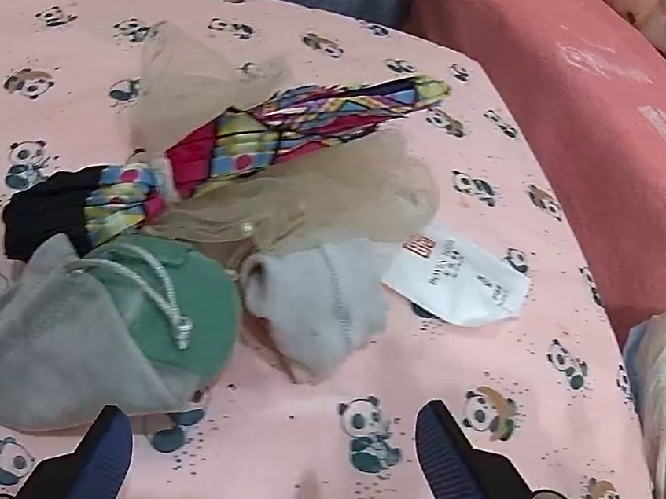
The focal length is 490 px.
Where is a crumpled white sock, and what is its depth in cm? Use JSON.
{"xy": [317, 312], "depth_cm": 19.2}
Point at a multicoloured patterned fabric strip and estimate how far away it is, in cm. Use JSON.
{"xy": [317, 123], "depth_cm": 20.2}
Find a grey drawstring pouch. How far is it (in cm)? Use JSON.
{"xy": [49, 343], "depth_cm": 16.4}
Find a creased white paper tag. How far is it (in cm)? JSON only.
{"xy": [458, 280], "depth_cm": 25.0}
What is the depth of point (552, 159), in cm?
49.4
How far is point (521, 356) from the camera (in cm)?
25.1
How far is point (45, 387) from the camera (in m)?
0.162
